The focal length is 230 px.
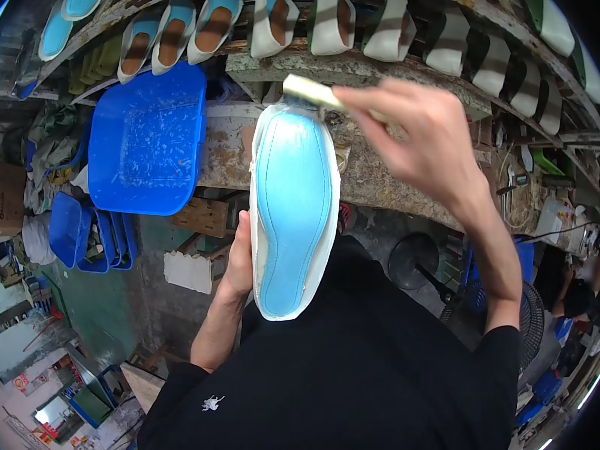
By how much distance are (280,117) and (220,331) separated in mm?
324

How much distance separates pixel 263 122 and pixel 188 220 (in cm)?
104.6

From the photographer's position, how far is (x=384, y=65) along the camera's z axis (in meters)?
0.402

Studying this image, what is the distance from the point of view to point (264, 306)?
279 mm

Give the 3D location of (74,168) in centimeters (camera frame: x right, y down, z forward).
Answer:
(-134.9, -35.3, 85.7)

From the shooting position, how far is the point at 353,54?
39.6 cm

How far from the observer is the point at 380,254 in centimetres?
149.9

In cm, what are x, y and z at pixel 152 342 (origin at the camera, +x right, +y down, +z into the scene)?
(-153.4, 125.4, 184.6)

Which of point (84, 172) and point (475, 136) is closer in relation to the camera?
point (475, 136)

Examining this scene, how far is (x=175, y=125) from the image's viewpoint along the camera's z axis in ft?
2.399

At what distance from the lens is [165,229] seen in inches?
63.12

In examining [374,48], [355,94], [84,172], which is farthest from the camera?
[84,172]

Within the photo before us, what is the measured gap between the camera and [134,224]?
157.6 centimetres

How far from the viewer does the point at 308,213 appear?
0.235m

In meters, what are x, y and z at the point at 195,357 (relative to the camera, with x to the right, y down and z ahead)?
(-0.189, 0.248, 0.347)

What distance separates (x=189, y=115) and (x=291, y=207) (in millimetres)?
744

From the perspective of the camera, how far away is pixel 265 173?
21.2cm

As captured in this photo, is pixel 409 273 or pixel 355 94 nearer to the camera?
pixel 355 94

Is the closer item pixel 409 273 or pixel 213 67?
pixel 213 67

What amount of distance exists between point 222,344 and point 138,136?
35.69 inches

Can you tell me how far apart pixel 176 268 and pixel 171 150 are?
2.243ft

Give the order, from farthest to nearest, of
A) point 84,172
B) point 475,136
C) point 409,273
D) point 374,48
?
1. point 409,273
2. point 84,172
3. point 475,136
4. point 374,48

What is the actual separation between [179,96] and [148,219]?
1286mm
